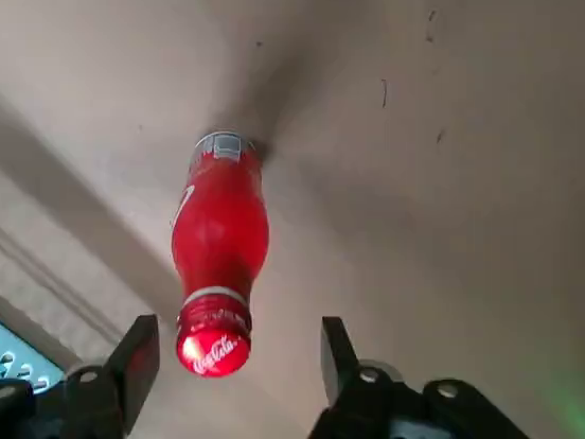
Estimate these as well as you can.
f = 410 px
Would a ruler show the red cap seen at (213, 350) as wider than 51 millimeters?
No.
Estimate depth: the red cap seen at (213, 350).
14.7 centimeters.
